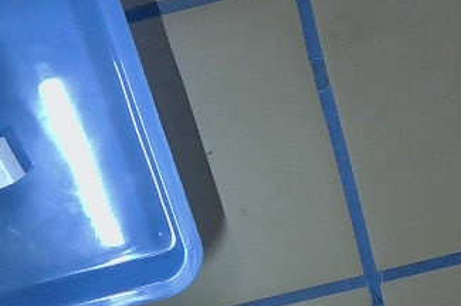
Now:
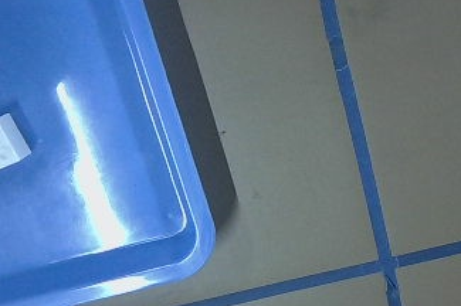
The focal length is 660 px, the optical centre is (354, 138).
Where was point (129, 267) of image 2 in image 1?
[121, 284]
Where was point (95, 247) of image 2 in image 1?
[88, 264]
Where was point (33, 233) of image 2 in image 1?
[28, 252]
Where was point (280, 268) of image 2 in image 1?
[268, 284]
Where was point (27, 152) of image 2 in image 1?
[21, 174]
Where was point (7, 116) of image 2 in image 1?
[2, 140]
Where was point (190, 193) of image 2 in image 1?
[178, 212]
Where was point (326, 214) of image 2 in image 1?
[312, 231]
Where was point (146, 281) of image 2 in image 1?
[137, 297]
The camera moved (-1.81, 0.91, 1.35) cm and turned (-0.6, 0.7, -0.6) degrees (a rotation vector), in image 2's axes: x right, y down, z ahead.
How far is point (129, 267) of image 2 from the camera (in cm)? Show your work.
In image 1: (121, 284)
Lens distortion: small
With the camera's turn undone = (121, 284) rotated by (0.6, -0.7, 0.6) degrees = (111, 275)
Parallax in x = 111 - 129 = -18 px
Pixels from centre = 111 - 354 = -243 px
Depth = (focal length * move right - pixels from centre * move ahead) / parallax = (660 * (-1.81) - (-243) * 1.35) / (-18) = (-1194.6 - (-328.05)) / (-18) = -866.55 / (-18) = 48.1 cm
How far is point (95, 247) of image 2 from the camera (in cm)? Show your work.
In image 1: (88, 264)
Lens distortion: small
With the camera's turn undone = (88, 264) rotated by (0.6, -0.7, 0.6) degrees = (78, 255)
Parallax in x = 78 - 95 = -17 px
Pixels from centre = 78 - 354 = -276 px
Depth = (focal length * move right - pixels from centre * move ahead) / parallax = (660 * (-1.81) - (-276) * 1.35) / (-17) = (-1194.6 - (-372.6)) / (-17) = -822 / (-17) = 48.4 cm
